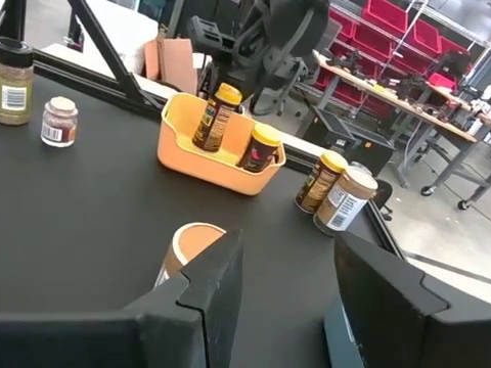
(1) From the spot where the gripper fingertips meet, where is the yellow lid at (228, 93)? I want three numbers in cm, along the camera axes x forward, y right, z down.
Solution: (39.1, -5.2, -15.8)
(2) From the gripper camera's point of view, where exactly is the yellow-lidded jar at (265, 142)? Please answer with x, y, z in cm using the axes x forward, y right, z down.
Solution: (50.8, 1.5, -6.6)
